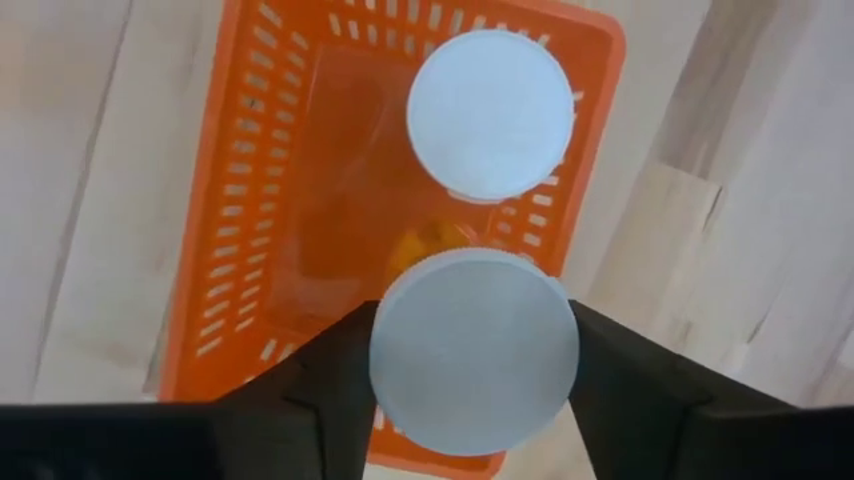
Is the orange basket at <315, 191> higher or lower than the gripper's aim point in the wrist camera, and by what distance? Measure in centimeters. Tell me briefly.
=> Should be 1.2 centimetres up.
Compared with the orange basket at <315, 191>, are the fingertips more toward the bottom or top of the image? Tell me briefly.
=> The fingertips are nearer the bottom of the image than the orange basket at <315, 191>.
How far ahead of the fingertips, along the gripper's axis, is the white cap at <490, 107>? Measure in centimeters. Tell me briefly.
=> Close to 2.5 centimetres.
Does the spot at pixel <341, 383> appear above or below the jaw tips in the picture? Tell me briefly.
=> In the picture, the spot at pixel <341, 383> is below the jaw tips.
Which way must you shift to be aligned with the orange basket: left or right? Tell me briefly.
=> Left, that's it.
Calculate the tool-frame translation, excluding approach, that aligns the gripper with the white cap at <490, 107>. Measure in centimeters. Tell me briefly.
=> It's 0.6 centimetres right and 4.9 centimetres up.
